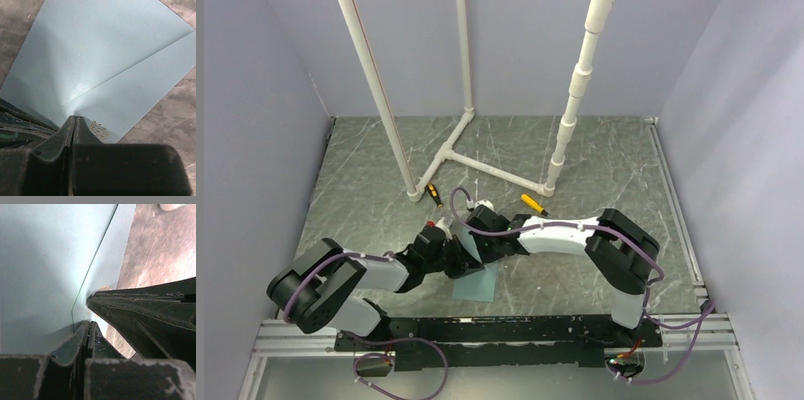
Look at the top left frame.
**Question:** How far from the camera would you say the letter at [98, 129] is? Reply in plain English.
**Answer:** The camera is separated from the letter at [98, 129] by 155 mm.

**Question:** I'd like the distance from the camera to the envelope at [103, 49]. Reply in plain English.
**Answer:** From the viewpoint of this photo, the envelope at [103, 49] is 129 mm away.

**Question:** What's the distance to point [136, 75] from the camera position? Reply in plain English.
**Answer:** From the viewpoint of this photo, point [136, 75] is 133 mm away.

